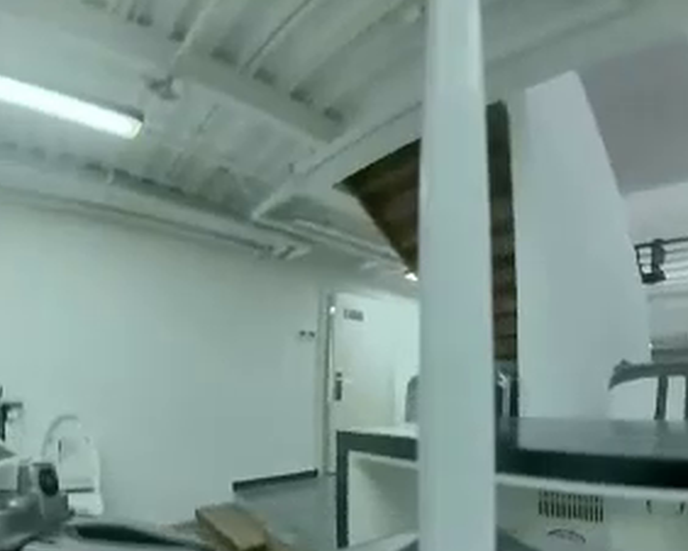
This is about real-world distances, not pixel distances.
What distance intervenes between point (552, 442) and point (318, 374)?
11.854 ft

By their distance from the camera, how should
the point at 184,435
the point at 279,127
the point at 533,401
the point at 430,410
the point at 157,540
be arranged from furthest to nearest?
the point at 184,435, the point at 279,127, the point at 533,401, the point at 157,540, the point at 430,410

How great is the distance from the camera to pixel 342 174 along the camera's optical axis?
2438 mm

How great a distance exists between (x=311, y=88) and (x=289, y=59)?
0.231m

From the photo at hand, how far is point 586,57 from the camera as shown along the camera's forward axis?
4.157ft

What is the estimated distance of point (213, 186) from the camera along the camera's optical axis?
303.3cm

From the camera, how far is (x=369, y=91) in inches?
82.17

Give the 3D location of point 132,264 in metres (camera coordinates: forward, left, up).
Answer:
(2.936, 1.651, 0.127)

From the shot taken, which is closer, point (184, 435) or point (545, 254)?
point (545, 254)

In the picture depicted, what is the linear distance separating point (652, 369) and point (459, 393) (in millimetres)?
1504

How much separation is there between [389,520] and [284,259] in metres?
3.419

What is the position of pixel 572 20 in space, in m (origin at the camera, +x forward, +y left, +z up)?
(1.156, -0.785, 1.051)

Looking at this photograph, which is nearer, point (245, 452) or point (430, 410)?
point (430, 410)

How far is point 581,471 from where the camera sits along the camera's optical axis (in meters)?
0.195

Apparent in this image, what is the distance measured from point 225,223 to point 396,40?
195.9 centimetres

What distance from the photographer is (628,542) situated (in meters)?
0.271

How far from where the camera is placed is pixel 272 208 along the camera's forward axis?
2.934 m

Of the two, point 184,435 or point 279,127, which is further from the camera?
point 184,435

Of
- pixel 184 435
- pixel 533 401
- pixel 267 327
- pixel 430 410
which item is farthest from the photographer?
pixel 267 327

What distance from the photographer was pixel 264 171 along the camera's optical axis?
9.267 feet

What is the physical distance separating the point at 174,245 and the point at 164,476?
1.819m

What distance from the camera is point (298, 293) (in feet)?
12.394

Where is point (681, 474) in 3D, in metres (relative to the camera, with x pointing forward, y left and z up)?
(0.142, -0.206, -0.121)
